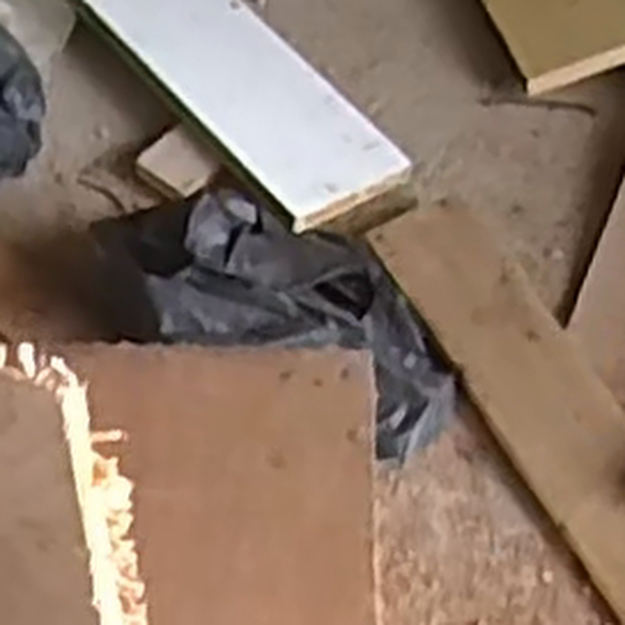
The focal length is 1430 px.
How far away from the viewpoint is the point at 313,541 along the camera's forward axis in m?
0.57

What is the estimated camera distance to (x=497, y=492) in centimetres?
83.9

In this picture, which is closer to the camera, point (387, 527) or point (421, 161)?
point (387, 527)

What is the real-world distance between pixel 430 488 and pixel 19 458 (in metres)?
0.62

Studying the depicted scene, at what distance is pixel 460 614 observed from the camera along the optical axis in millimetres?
797

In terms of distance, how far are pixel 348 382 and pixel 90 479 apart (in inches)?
14.89

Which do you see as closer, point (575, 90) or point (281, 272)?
point (281, 272)

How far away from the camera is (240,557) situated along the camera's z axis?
572 millimetres

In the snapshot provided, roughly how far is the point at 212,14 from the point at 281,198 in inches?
6.77

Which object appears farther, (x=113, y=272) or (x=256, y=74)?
(x=256, y=74)

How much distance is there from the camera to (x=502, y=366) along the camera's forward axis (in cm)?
86.8

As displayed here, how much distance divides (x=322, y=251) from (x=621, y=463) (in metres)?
0.22

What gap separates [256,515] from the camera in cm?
57.9

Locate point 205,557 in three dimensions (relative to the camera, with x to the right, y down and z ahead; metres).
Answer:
(-0.043, 0.097, 0.572)

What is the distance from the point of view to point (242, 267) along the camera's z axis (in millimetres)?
824

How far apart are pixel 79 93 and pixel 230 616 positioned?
20.15 inches

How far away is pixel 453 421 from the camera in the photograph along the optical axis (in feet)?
2.81

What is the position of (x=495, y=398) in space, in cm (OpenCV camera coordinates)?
(10.7, 5.1, 85.8)

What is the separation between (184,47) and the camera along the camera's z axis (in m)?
0.97

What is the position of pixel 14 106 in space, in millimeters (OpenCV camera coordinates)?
(-195, -135, 923)
